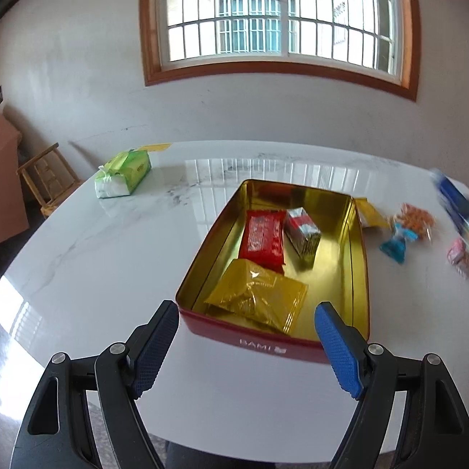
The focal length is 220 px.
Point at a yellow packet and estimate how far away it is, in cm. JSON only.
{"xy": [253, 292], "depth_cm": 22.2}
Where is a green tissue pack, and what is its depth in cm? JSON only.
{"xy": [123, 173], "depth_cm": 39.8}
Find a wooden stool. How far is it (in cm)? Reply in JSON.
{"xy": [61, 194], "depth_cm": 114.9}
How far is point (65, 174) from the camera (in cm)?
116.3
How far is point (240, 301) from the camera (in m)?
0.222
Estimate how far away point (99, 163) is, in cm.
127.2
